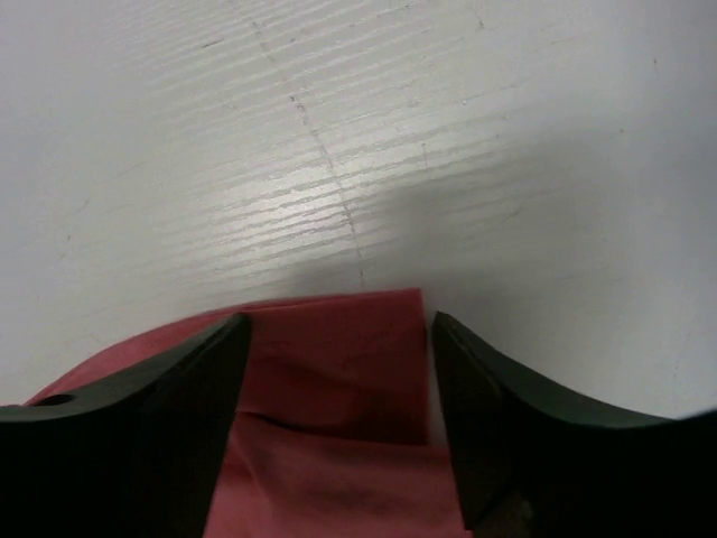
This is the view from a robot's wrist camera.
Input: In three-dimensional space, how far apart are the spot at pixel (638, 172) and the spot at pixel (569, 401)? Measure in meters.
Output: 0.10 m
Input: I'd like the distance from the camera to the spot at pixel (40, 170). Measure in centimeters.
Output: 15 cm
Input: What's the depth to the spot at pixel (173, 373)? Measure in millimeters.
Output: 91 mm
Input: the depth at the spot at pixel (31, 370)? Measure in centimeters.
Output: 17 cm
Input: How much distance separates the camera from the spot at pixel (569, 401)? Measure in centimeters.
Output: 8 cm
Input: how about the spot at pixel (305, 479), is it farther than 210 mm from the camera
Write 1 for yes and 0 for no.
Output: 0
